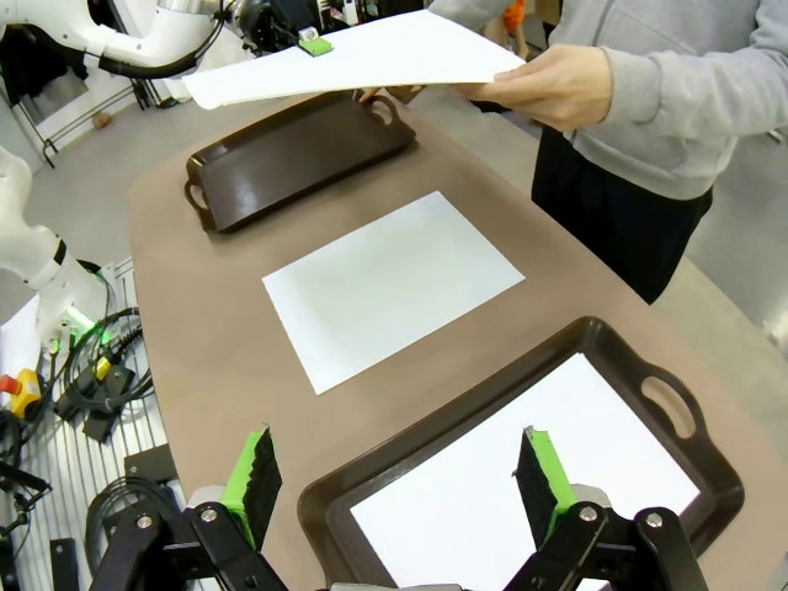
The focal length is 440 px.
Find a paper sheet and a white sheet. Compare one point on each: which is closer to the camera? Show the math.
Paper sheet: pixel (403, 276), depth: about 57.9 cm
White sheet: pixel (447, 523), depth: about 39.3 cm
Comparison: 39.3 < 57.9
Closer to the camera: white sheet
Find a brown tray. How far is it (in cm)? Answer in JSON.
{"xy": [346, 554], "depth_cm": 38.7}
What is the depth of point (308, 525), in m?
0.39
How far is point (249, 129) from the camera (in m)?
0.83
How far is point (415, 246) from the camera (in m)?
0.61
